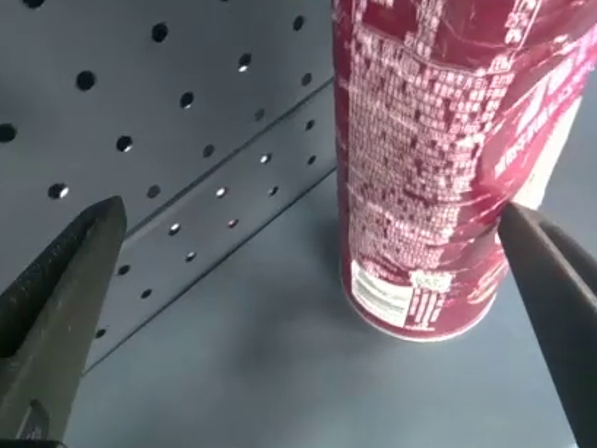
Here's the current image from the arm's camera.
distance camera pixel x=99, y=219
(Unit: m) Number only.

0.110

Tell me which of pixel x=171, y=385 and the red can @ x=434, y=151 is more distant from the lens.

pixel x=171, y=385

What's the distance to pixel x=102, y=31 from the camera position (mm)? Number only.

124

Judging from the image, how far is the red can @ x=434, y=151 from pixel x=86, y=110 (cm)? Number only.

9.4

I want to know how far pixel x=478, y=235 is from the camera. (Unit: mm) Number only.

133

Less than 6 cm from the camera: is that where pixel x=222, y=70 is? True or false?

false

